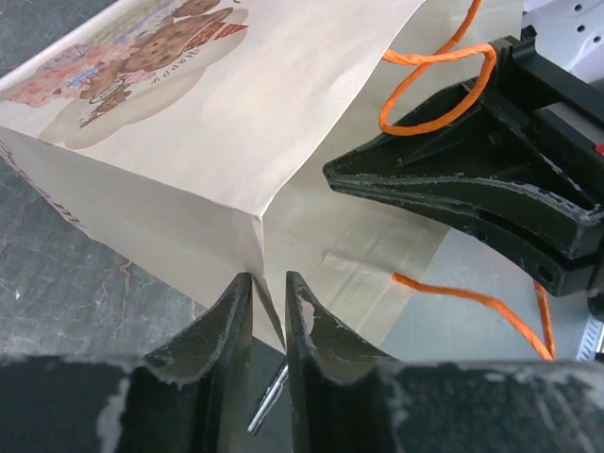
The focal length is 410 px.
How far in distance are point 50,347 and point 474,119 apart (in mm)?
333

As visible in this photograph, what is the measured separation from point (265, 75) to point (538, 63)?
12.0 cm

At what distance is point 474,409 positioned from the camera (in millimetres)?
32

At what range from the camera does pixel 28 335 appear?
30.0 cm

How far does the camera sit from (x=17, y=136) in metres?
0.185

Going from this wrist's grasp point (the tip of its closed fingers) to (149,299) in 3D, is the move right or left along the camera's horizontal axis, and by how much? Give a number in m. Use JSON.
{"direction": "left", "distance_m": 0.121}

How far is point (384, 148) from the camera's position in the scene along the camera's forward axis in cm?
21.0

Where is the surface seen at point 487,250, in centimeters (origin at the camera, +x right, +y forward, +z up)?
(24.9, 56.9, -3.3)

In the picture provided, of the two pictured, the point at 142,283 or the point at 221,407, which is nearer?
the point at 221,407

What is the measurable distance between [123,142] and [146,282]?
23.1 cm

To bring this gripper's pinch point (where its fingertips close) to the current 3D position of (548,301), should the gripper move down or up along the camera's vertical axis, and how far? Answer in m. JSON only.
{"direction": "down", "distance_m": 0.091}

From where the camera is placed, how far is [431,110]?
20.3 cm

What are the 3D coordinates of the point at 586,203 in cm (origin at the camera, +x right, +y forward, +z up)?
(9.9, 14.9, 0.8)

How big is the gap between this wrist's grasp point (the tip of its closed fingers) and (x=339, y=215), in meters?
0.141

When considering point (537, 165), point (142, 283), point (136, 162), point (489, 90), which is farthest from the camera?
point (142, 283)

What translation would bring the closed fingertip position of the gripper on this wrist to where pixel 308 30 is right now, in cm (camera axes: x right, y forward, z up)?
(1.5, 0.4, 9.2)

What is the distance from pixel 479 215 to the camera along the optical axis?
185mm

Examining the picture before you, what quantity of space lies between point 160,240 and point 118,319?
20.9cm

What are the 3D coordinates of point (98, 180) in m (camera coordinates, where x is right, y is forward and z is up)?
(-0.082, 0.158, 0.018)

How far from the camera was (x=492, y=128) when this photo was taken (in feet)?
0.618

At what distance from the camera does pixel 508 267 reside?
0.586 meters

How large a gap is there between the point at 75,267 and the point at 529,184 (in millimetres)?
322

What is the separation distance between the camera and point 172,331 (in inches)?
13.96

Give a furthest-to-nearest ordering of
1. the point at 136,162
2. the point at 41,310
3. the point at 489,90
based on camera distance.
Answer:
the point at 41,310 → the point at 489,90 → the point at 136,162

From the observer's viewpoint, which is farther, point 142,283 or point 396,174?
point 142,283
